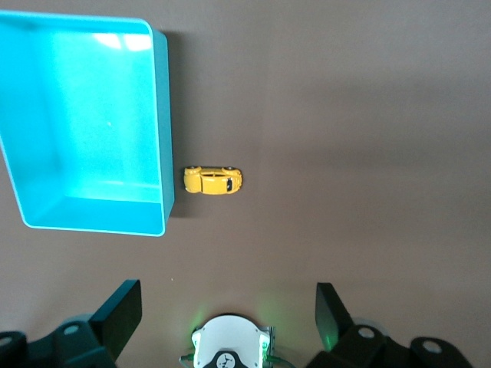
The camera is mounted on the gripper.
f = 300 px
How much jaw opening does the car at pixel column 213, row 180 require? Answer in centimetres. approx. 5.0 cm
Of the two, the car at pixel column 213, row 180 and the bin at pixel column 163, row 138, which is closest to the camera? the bin
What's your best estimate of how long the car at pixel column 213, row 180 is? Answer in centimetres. approx. 10.7 cm
